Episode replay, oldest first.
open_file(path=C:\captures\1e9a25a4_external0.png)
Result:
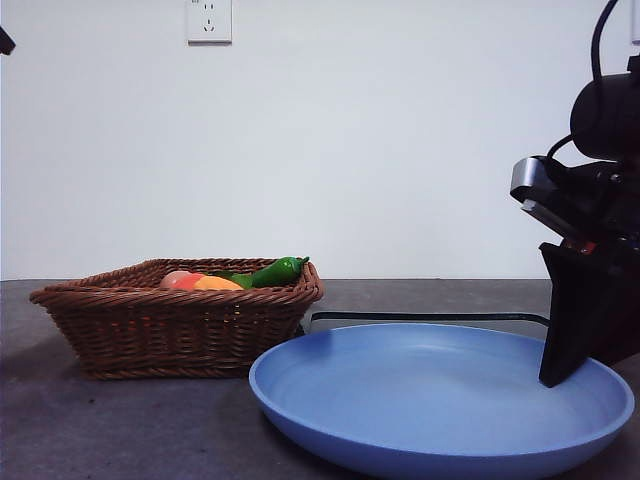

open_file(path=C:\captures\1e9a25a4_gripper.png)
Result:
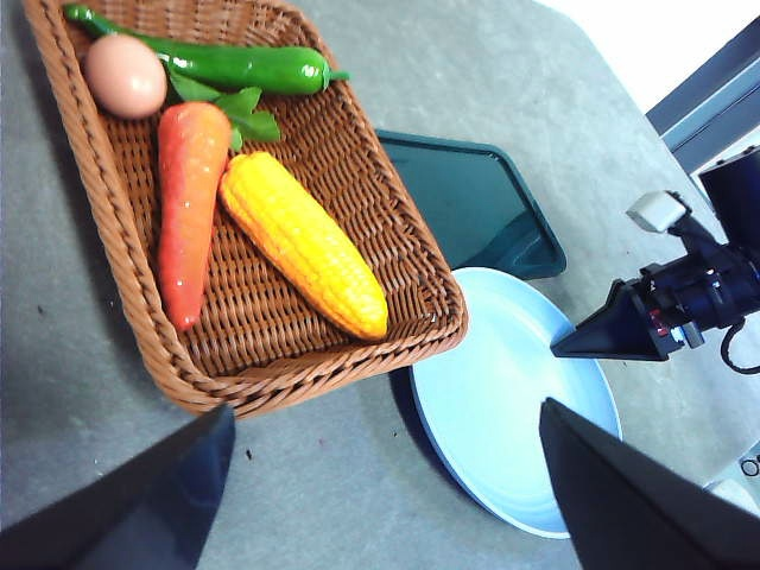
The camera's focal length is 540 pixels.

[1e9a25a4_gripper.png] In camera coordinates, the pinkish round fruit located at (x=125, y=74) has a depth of 308 millimetres.
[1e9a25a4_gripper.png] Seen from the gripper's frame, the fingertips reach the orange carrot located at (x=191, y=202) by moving 109 millimetres left, 10 millimetres up and 187 millimetres forward.
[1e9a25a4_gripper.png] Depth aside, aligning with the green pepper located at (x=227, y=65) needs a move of 110 millimetres left and 82 millimetres up.
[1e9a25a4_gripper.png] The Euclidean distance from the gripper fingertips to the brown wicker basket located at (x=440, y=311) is 223 millimetres.
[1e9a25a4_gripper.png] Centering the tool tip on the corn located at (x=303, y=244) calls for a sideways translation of 51 millimetres left.
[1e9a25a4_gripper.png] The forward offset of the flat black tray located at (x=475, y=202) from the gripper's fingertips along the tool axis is 422 millimetres.
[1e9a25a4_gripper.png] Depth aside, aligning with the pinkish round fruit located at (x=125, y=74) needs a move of 151 millimetres left and 76 millimetres up.
